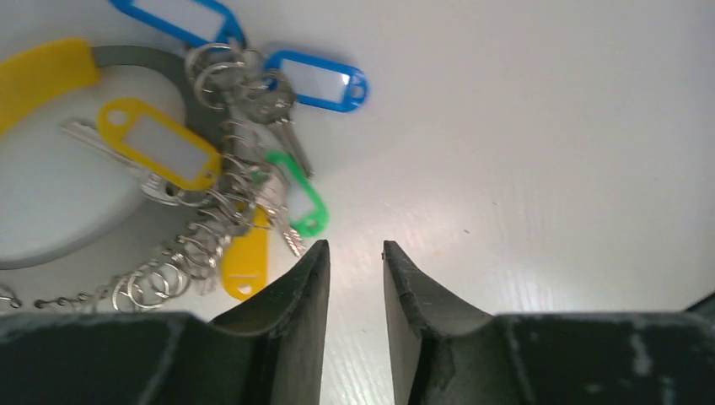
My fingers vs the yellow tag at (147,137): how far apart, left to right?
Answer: 0.084 metres left
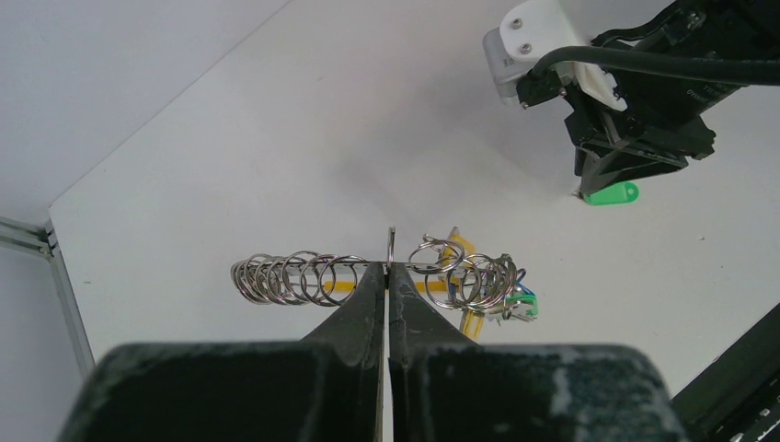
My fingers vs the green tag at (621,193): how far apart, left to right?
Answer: 0.221 metres right
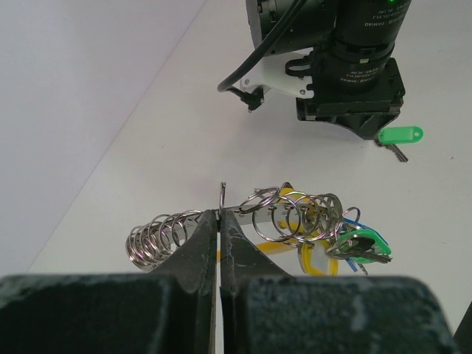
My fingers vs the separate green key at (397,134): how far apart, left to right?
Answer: 0.213 metres right
